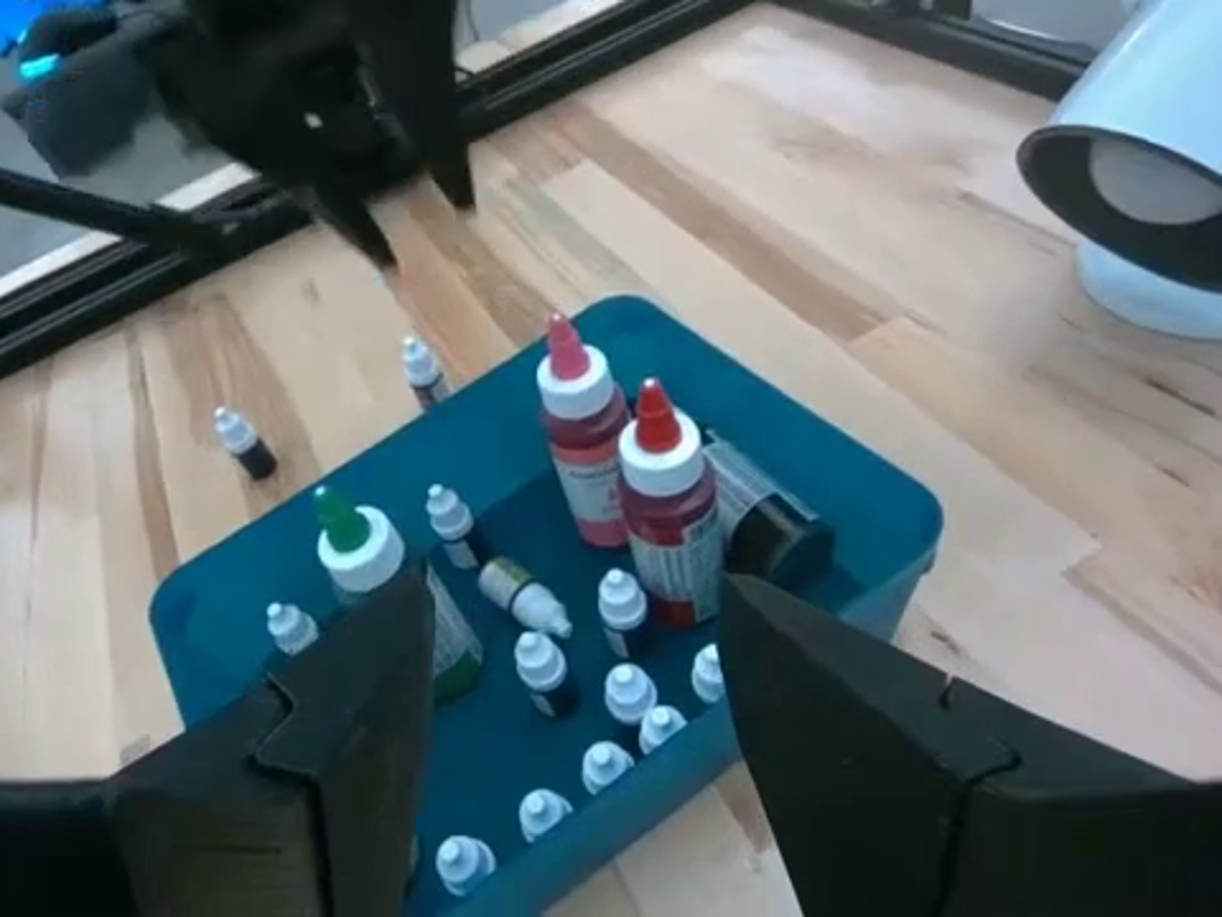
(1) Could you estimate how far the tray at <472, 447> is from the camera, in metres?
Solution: 0.366 metres or so.
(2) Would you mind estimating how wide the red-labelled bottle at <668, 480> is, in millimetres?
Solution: roughly 32 millimetres
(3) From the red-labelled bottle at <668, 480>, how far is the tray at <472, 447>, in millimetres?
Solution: Looks like 116 millimetres.
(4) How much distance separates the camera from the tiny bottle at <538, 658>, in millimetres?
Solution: Maybe 302 millimetres.
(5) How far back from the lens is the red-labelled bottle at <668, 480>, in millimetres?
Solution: 273 millimetres from the camera.
